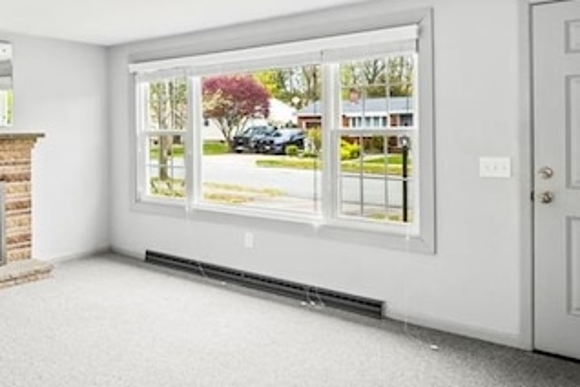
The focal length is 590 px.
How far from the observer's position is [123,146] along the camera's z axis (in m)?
5.94

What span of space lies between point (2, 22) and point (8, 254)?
208cm

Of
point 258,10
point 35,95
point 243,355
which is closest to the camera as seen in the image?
point 243,355

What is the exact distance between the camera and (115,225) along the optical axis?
6092mm

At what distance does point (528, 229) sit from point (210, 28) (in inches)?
116

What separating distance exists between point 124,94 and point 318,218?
2514 mm

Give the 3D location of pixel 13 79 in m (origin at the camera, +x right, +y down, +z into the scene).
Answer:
(-2.55, -1.04, 5.06)

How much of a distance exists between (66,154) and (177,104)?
1233 mm

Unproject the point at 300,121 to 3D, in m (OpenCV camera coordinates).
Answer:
(0.07, -0.60, 4.86)

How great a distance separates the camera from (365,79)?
4.45 meters

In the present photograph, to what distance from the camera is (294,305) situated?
4597 millimetres

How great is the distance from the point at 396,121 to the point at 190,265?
2.32 metres

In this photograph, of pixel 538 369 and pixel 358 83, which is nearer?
pixel 538 369

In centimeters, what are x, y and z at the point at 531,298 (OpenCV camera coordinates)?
(141, 60, 386)

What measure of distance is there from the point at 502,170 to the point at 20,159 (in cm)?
399

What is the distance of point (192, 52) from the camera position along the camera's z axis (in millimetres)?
5235

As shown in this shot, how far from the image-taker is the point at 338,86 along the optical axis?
15.1 feet

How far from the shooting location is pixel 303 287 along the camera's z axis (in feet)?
15.7

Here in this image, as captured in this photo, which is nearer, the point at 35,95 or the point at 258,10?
the point at 258,10

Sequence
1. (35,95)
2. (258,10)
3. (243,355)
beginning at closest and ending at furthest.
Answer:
(243,355) < (258,10) < (35,95)

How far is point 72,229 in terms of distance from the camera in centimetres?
574

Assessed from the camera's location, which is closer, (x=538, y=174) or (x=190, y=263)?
(x=538, y=174)

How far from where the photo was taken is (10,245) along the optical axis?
5.14 m
